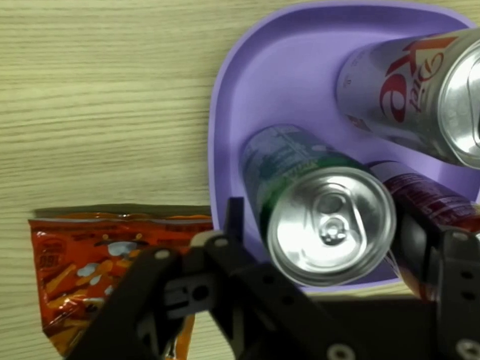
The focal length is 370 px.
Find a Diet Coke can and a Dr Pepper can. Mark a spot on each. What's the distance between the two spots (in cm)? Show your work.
Diet Coke can: at (447, 96), depth ≈ 14.0 cm
Dr Pepper can: at (447, 207), depth ≈ 18.2 cm
Gap across the image ≈ 5.1 cm
Depth gap = 18.2 − 14.0 = 4.2 cm
Total distance = √(gap across the image² + depth gap²) = √(5.1² + 4.2²) = 6.6 cm
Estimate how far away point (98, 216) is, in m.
0.240
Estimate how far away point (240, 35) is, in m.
0.223
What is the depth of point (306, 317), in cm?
7.7
